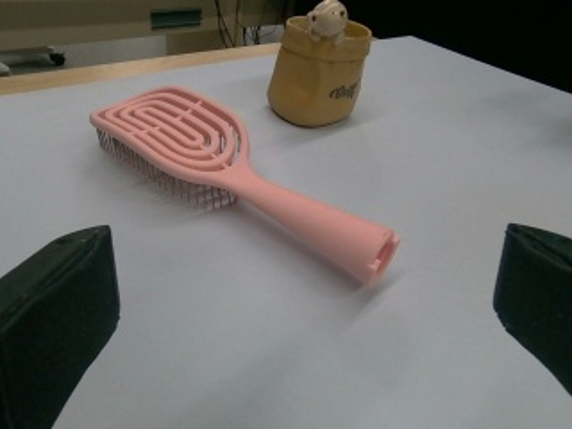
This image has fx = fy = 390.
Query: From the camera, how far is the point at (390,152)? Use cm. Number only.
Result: 33.7
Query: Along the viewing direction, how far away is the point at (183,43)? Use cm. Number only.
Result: 184.8
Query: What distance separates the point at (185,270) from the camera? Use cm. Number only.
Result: 20.0
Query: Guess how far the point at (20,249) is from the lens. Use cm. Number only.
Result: 19.4
